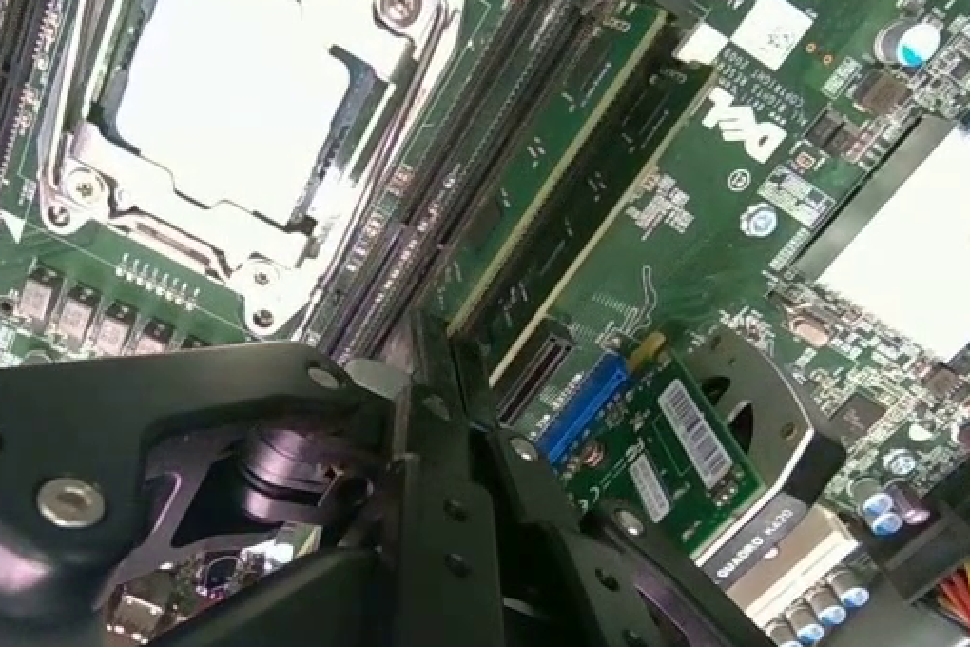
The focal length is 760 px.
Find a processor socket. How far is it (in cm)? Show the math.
Location: (257, 86)
Endpoints: (112, 11), (392, 157)
Size in the image = sqrt((392 - 112)**2 + (157 - 11)**2) = 316 px
Actual size ~ 6.7 cm
Distance = focal length * actual size / size in the image = 760 * 6.7 / 316 = 16.1 cm
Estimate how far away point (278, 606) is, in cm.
7.7
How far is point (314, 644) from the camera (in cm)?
7.5
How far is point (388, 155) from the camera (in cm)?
17.3
